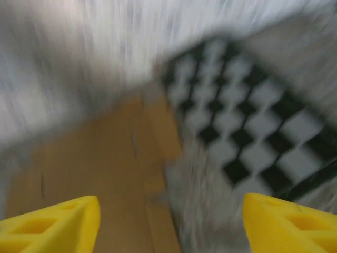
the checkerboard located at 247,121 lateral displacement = 13.5 cm to the right
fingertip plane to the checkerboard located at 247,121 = 25.3 cm
